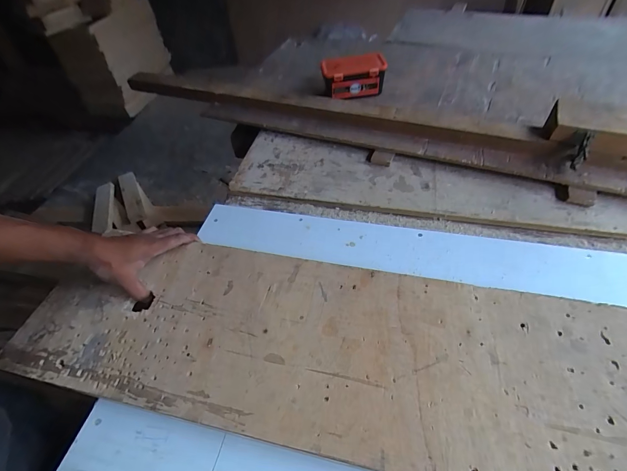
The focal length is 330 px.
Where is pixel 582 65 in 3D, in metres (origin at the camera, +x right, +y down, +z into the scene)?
(0.656, -0.414, 0.798)

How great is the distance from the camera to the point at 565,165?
1.826 feet

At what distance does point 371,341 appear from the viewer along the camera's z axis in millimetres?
392

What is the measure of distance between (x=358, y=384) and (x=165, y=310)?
0.268 meters

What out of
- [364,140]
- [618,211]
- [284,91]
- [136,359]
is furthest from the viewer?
[284,91]

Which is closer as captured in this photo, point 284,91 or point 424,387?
point 424,387

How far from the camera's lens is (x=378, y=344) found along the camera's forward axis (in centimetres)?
38.9

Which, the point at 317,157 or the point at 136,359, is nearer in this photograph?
the point at 136,359

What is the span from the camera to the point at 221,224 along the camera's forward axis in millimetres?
570

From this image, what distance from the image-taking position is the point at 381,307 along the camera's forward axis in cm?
42.0

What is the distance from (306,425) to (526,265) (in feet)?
1.213

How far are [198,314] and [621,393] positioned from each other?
485mm

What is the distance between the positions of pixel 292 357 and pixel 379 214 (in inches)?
11.44

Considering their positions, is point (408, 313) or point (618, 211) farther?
point (618, 211)

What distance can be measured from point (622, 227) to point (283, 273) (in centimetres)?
51.6

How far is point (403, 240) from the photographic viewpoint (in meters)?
0.511

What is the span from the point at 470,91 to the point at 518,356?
0.599m

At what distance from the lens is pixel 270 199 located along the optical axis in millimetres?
610

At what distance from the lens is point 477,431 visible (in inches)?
12.84

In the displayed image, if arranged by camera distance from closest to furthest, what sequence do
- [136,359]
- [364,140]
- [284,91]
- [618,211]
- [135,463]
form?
[135,463]
[136,359]
[618,211]
[364,140]
[284,91]

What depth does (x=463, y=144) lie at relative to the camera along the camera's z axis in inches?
24.14

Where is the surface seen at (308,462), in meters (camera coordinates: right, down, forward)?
(-0.005, 0.232, 0.335)

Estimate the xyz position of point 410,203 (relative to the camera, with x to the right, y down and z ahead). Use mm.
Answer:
(166, -54, 562)
